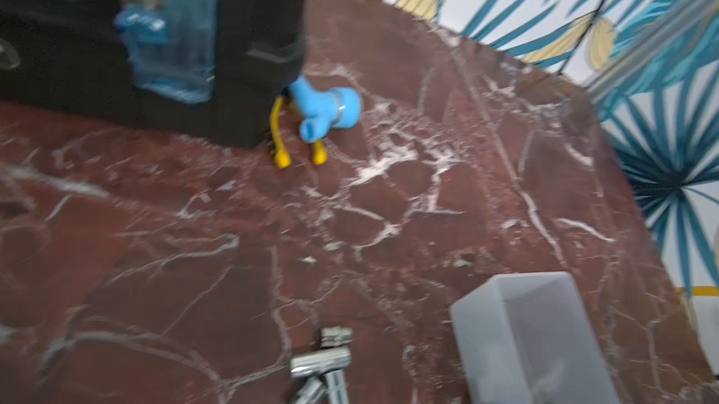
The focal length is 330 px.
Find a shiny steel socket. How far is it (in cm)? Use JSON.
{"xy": [332, 359], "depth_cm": 26.2}
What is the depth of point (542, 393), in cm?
35.2
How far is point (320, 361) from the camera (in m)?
0.26
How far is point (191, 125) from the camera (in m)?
0.28
